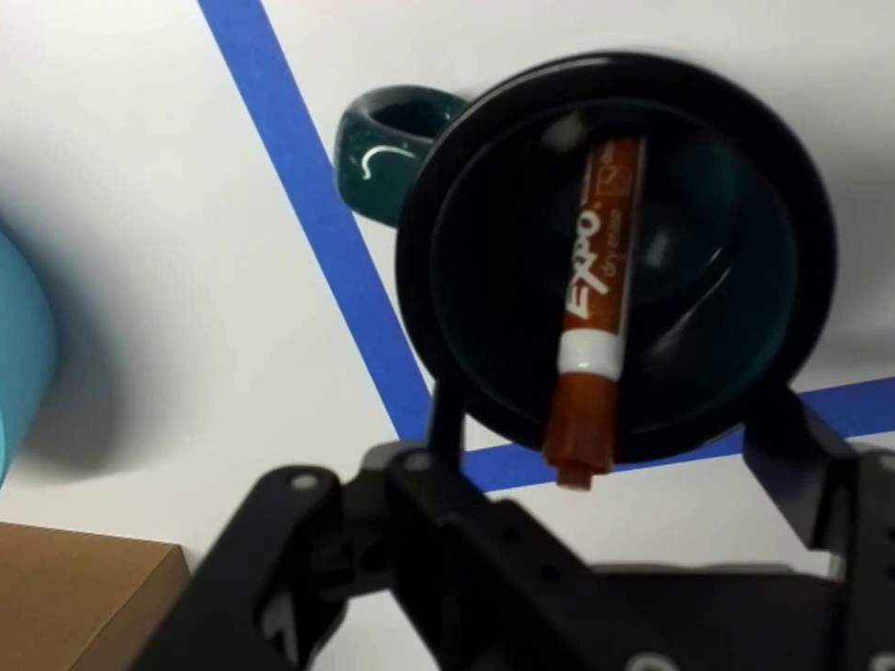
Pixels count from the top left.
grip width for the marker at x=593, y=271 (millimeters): 17
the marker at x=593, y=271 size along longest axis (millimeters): 97
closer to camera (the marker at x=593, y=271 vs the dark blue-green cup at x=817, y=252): dark blue-green cup
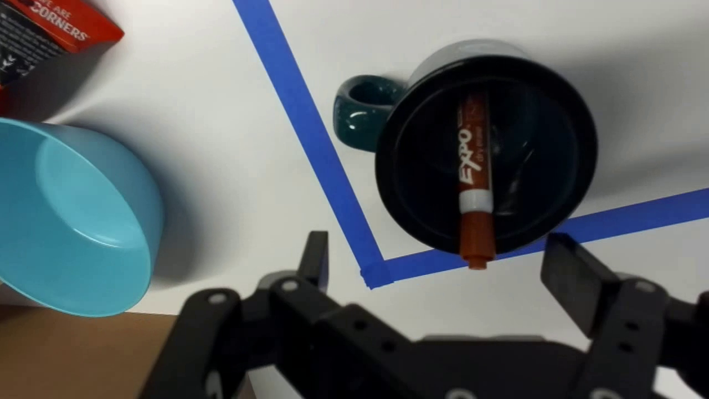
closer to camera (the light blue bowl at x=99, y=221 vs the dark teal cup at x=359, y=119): dark teal cup
